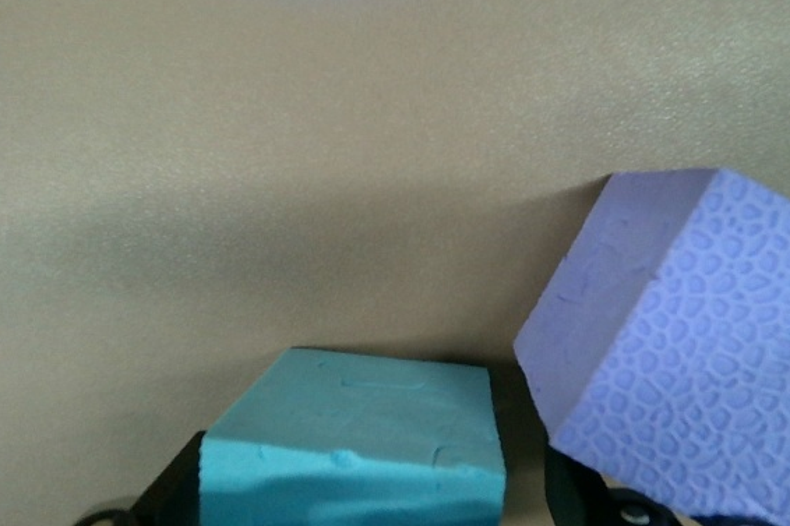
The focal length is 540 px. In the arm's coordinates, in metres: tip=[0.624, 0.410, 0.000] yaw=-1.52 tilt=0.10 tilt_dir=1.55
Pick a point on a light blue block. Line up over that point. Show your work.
Light blue block: at (351, 473)
Where the gripper would land: (387, 434)
Gap right in the picture: about 0.003 m
Gap up in the picture: about 0.022 m, after correcting for the viewing angle (in raw pixels, the point is below the landing spot)
Picture right, in the arm's axes = (cos(yaw), sin(yaw)) = (cos(-1.52), sin(-1.52)) = (0.051, -0.999)
Picture up, in the arm's axes = (-sin(yaw), cos(yaw)) = (0.999, 0.051)
Move = gap right * picture right + gap up * picture up = 0.003 * (0.051, -0.999) + 0.022 * (0.999, 0.051) = (0.022, -0.002) m
Target = tip + move = (0.624, 0.410) + (0.022, -0.002) = (0.646, 0.408) m
Distance to move = sqrt(0.022^2 + (-0.002)^2) = 0.022 m
Lined up already (within 0.02 m)? 0.022 >= 0.02, so no
